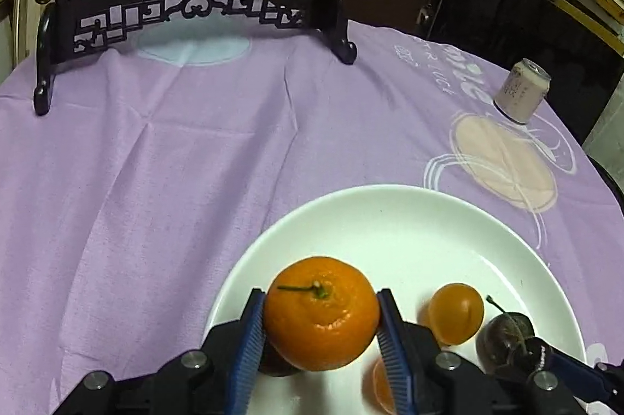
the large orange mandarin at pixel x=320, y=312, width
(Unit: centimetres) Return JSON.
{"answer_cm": 3.8}

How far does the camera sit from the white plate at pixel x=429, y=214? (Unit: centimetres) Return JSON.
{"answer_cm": 23.0}

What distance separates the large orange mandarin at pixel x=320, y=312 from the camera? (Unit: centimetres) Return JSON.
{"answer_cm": 9.7}

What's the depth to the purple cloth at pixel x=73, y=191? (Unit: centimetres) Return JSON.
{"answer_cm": 20.0}

